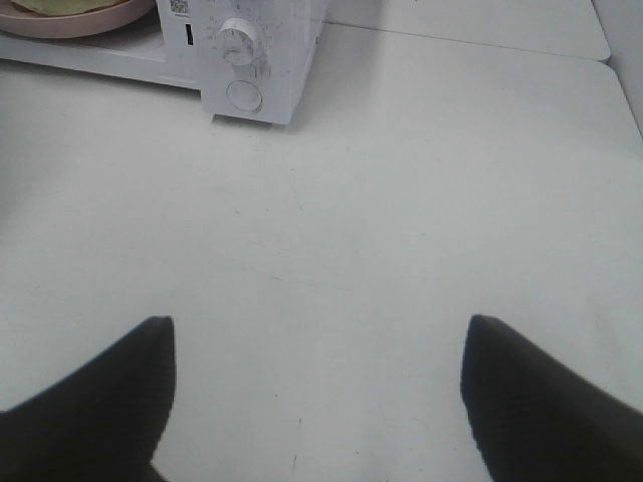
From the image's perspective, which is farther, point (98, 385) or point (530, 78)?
point (530, 78)

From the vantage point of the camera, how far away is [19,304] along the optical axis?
39.3cm

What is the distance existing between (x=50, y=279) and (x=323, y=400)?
0.239 m

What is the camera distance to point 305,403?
1.176 ft

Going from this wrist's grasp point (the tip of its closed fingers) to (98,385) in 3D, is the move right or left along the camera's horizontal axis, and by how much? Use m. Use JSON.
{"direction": "left", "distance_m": 0.037}

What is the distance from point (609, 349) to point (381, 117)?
1.047 feet

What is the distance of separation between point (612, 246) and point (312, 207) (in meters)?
0.281

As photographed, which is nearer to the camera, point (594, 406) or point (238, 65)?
point (594, 406)

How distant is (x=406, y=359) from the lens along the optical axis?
1.259ft

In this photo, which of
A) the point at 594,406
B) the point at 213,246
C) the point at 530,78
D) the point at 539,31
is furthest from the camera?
the point at 539,31

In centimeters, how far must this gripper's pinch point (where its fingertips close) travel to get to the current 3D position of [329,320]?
28.5

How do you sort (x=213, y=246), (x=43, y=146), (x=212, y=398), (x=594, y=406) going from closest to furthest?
(x=594, y=406) < (x=212, y=398) < (x=213, y=246) < (x=43, y=146)

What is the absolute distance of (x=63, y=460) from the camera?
69mm

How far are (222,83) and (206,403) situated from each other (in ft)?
0.984

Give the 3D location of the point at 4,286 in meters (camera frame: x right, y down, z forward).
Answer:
(-0.251, 0.052, 0.402)

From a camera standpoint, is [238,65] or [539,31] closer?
[238,65]

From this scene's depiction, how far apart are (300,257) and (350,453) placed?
16.3 cm

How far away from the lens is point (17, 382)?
355 millimetres

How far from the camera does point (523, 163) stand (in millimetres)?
537

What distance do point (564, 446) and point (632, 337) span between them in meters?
0.400

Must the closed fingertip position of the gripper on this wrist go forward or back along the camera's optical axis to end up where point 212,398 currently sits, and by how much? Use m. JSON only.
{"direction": "forward", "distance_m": 0.236}

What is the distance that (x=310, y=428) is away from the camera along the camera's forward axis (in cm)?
34.8

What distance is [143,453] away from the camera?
10.0cm

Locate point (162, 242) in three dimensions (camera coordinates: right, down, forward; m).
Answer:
(-0.139, 0.019, 0.439)

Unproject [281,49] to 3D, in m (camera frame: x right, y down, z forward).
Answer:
(-0.036, -0.156, 0.458)

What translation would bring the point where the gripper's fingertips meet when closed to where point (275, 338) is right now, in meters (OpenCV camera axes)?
(-0.036, 0.060, 0.268)

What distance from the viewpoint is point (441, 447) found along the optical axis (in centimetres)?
34.6
